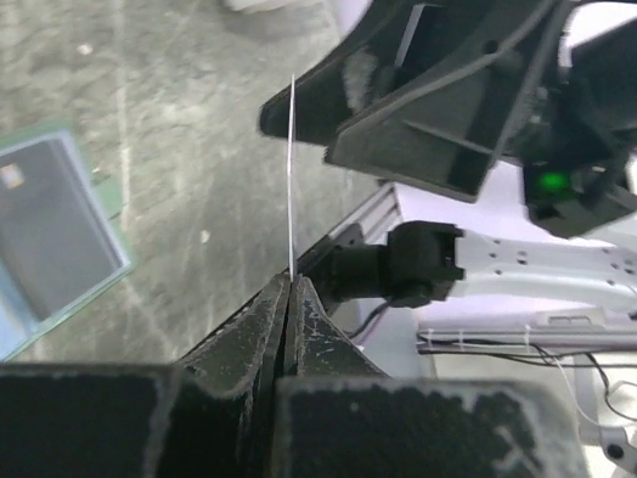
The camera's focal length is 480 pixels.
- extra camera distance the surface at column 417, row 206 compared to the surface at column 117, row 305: 514 mm
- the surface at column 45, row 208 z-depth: 257 mm
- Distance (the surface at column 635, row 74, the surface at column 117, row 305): 326 mm
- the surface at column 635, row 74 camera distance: 242 mm
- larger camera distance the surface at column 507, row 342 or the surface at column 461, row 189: The surface at column 507, row 342
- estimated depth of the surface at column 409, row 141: 192 mm
